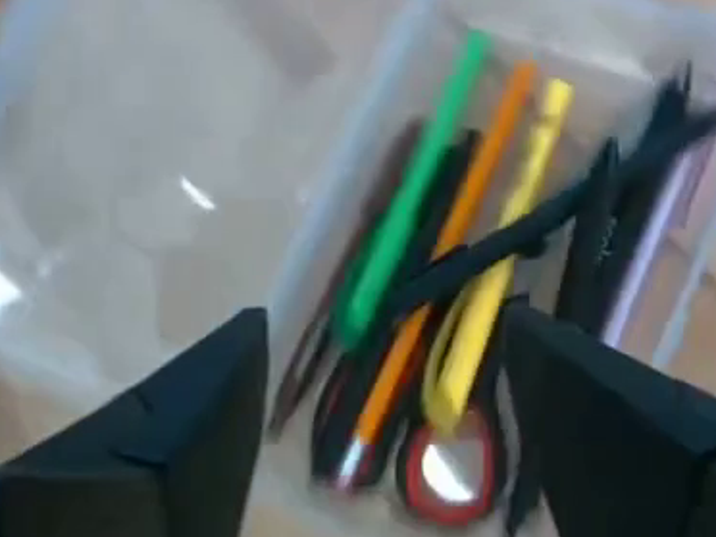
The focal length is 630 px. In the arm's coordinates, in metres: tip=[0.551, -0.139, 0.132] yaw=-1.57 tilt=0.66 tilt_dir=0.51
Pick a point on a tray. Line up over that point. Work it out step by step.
Tray: pixel (383, 330)
Going straight down, the gripper lands at: (492, 357)
Gap right in the picture ≈ -0.038 m
Gap up in the picture ≈ 0.010 m
Picture right, in the arm's axes = (cos(yaw), sin(yaw)) = (cos(-1.57), sin(-1.57)) = (0.001, -1.000)
Picture up, in the arm's axes = (-sin(yaw), cos(yaw)) = (1.000, 0.001)
Move = gap right · picture right + gap up · picture up = -0.038 · (0.001, -1.000) + 0.010 · (1.000, 0.001) = (0.010, 0.038) m
Target = tip + move = (0.551, -0.139) + (0.010, 0.038) = (0.561, -0.101) m
Distance to move = √(0.010² + 0.038²) = 0.039 m
Lined up to begin with (within 0.02 m)? 0.039 ≥ 0.02, so no
